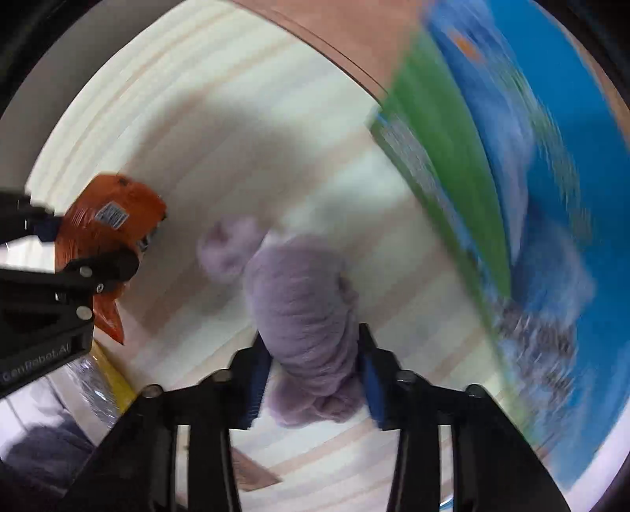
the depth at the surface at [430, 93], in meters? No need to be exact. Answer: Depth: 0.06 m.
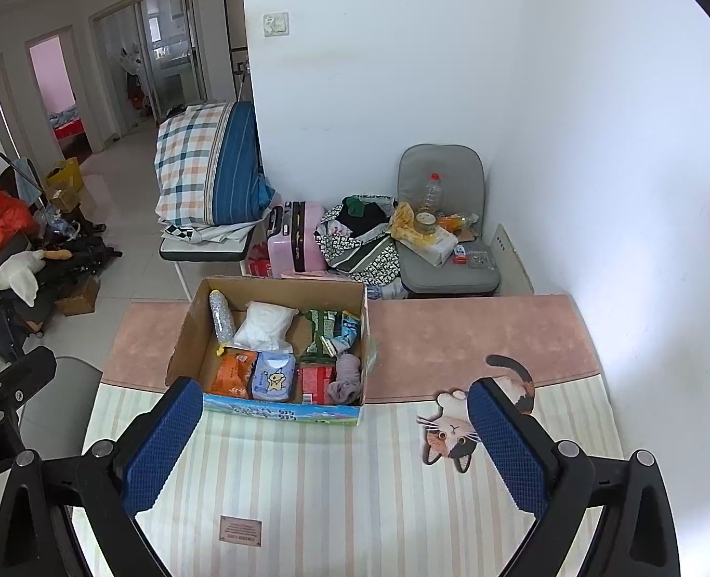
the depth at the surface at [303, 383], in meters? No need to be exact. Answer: Depth: 0.55 m.
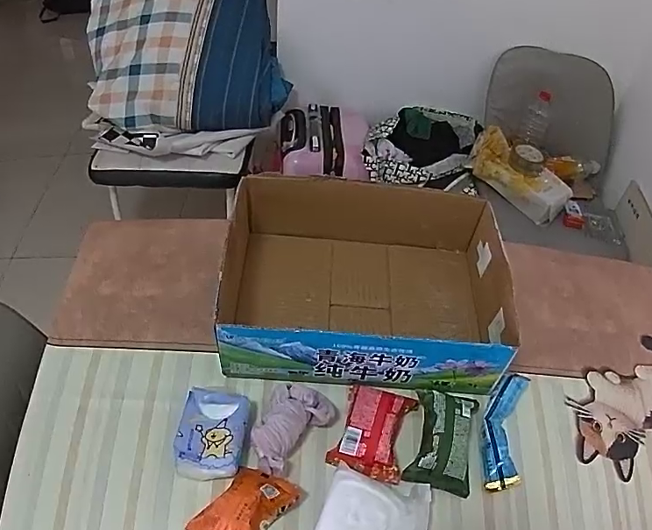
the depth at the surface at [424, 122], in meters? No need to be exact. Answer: Depth: 1.43 m.
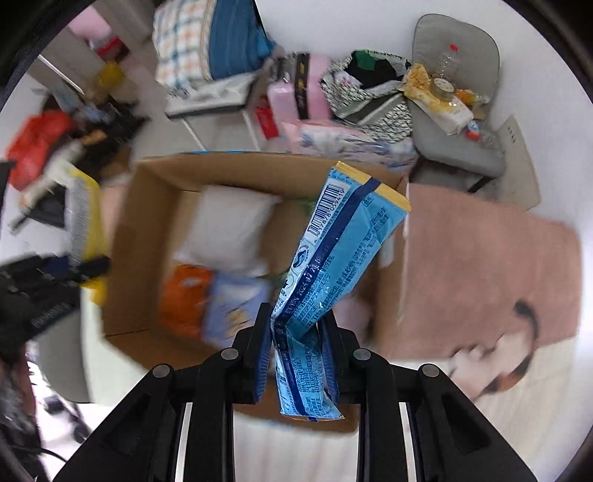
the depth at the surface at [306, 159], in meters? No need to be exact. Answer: Depth: 0.21 m.
